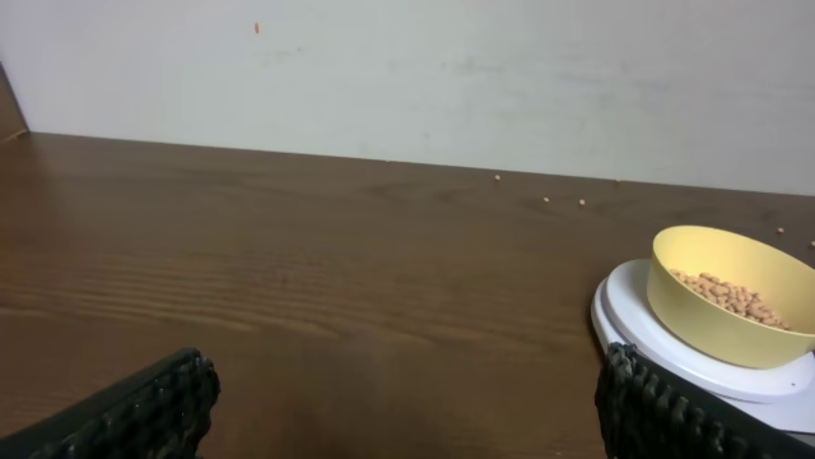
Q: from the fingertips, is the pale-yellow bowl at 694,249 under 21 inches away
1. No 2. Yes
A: 2. Yes
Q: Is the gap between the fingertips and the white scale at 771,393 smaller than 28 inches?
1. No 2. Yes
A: 2. Yes
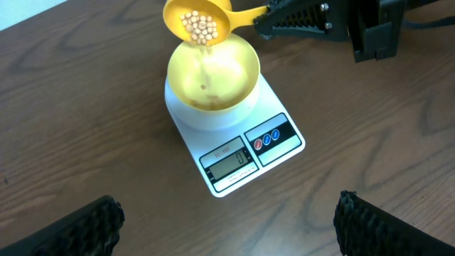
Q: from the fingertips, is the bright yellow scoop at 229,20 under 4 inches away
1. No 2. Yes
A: 1. No
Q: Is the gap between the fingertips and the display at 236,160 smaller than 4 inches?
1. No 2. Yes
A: 1. No
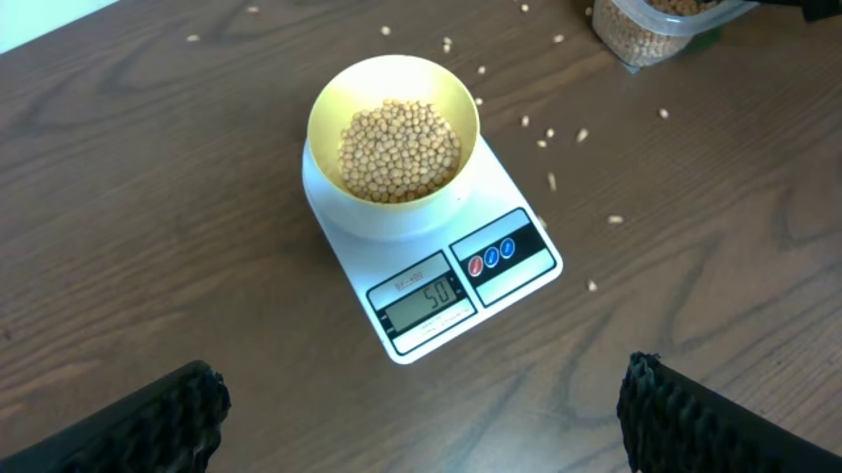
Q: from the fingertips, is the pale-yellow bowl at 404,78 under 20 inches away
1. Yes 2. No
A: 1. Yes
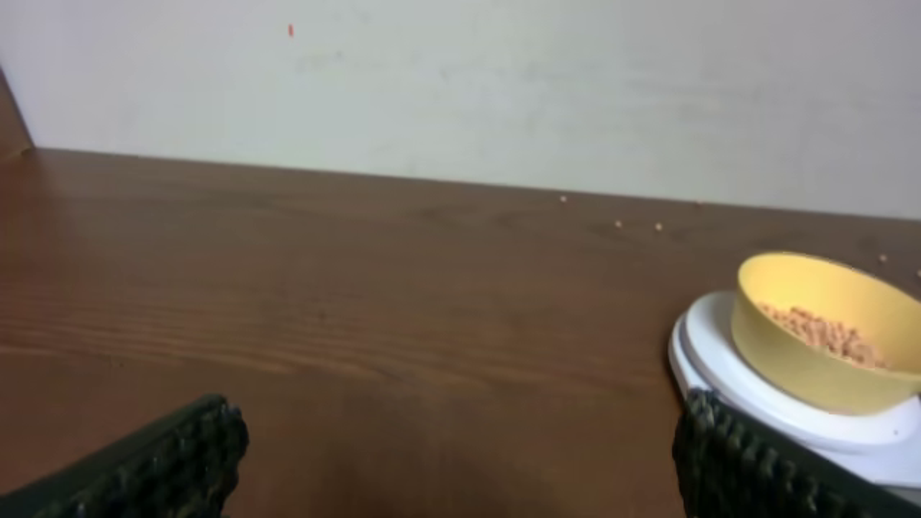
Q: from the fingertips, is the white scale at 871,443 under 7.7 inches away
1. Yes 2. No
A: 2. No
